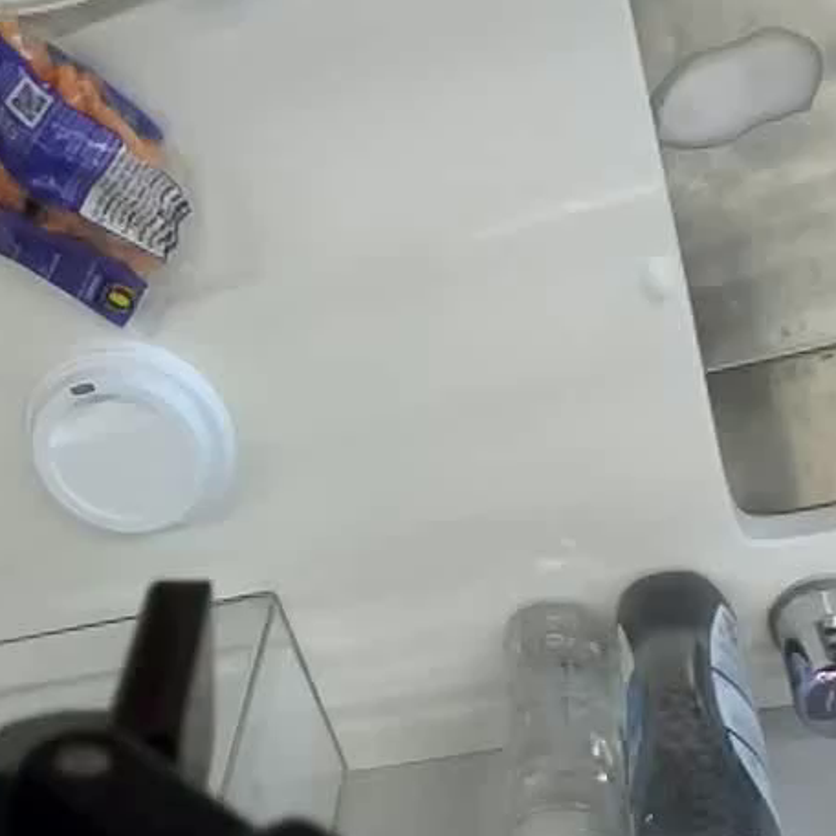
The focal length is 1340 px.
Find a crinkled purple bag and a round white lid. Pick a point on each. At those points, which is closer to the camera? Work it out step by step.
Crinkled purple bag: at (74, 165), depth ≈ 47.4 cm
Round white lid: at (132, 437), depth ≈ 56.3 cm
Comparison: 47.4 < 56.3
Answer: crinkled purple bag
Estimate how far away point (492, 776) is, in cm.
63.2
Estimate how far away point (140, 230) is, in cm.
48.9
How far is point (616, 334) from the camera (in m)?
0.522
